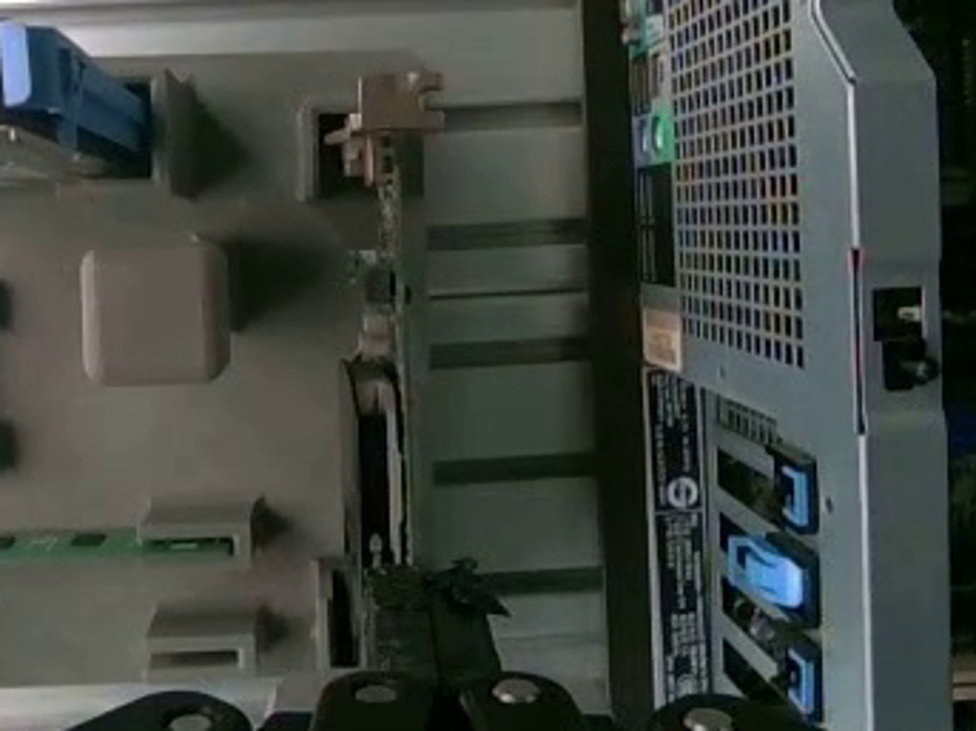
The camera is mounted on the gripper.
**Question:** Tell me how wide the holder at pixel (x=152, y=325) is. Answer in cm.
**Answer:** I'd estimate 3.0 centimetres.

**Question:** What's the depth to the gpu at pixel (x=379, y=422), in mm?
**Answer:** It's 298 millimetres away.

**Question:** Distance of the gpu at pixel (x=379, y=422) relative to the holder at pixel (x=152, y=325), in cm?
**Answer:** ~8.6 centimetres

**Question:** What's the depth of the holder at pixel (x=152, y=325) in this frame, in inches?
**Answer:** Roughly 9.1 inches.

